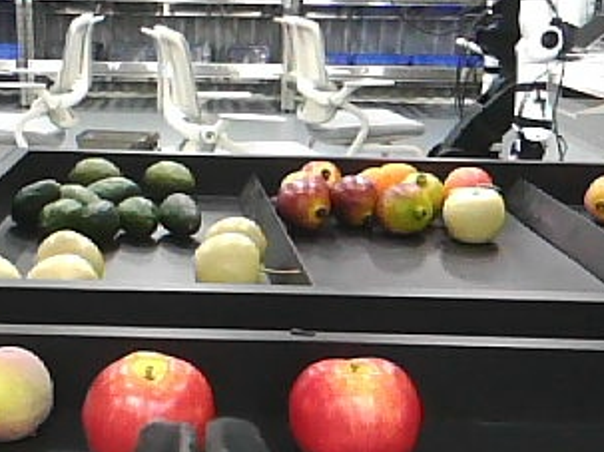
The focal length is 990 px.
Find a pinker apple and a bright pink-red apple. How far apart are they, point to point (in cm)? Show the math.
Pinker apple: pixel (353, 407), depth ≈ 70.2 cm
Bright pink-red apple: pixel (142, 389), depth ≈ 69.9 cm
Gap in the image plane ≈ 15.1 cm
Depth gap = 70.2 − 69.9 = 0.3 cm
Distance = √(gap in the image plane² + depth gap²) = √(15.1² + 0.3²) = 15.1 cm
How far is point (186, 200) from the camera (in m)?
1.362
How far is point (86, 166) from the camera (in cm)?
153.5
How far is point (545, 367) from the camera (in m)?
0.823
